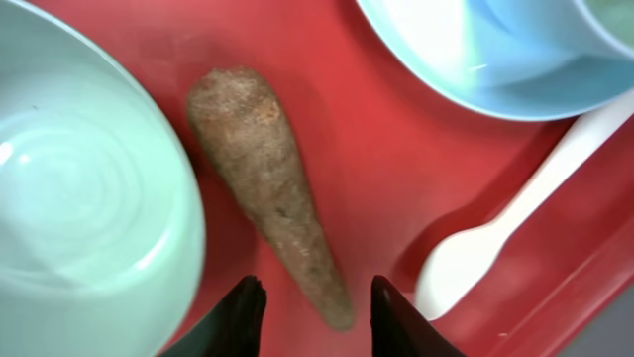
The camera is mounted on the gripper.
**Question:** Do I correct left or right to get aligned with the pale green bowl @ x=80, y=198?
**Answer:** Left.

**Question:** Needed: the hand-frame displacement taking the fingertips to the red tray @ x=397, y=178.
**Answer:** 39 mm right; 5 mm up; 67 mm forward.

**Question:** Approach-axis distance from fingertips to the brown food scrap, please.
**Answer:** Approx. 30 mm.

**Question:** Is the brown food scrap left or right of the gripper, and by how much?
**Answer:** 18 mm left.

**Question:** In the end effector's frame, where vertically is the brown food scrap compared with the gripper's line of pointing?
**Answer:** 19 mm up.

